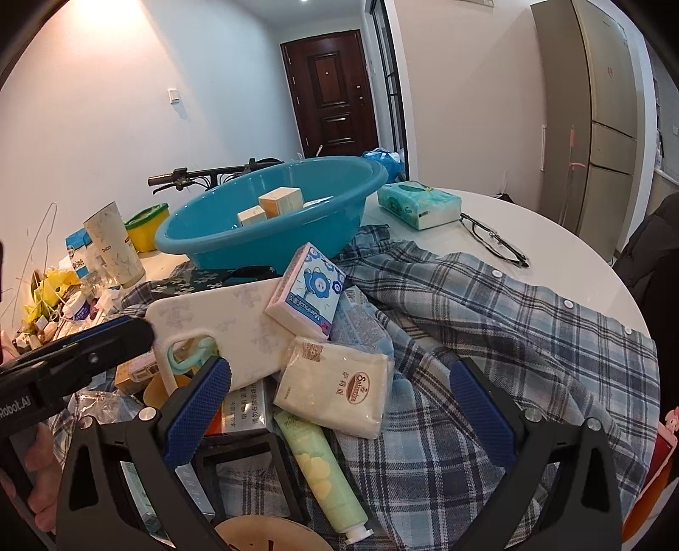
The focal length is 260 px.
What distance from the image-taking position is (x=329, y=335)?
0.667ft

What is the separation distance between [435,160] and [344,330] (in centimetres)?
148.0

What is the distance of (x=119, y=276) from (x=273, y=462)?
467 millimetres

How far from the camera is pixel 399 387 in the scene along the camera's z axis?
176 millimetres

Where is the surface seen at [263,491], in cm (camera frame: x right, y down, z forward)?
(-5.1, 14.2, 13.0)

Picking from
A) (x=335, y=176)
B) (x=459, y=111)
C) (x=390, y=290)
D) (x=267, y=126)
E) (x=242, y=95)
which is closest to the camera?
(x=390, y=290)

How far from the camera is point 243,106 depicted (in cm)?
172.7

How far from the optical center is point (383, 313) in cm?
24.9

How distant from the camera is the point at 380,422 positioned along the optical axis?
146 mm

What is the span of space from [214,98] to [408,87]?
4.114ft

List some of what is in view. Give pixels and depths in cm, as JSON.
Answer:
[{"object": "beige tissue pack", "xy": [335, 386], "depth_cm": 16.3}, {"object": "bench", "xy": [552, 237], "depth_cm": 30.1}]

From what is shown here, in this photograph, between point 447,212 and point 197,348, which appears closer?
point 197,348

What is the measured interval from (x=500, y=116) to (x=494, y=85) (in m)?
0.202

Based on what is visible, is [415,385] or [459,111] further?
[459,111]

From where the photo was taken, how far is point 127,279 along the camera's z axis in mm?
390

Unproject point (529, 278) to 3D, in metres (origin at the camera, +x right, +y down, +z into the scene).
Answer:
(0.226, -0.006, 0.247)

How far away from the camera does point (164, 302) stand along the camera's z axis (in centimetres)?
13.7

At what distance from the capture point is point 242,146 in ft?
5.727
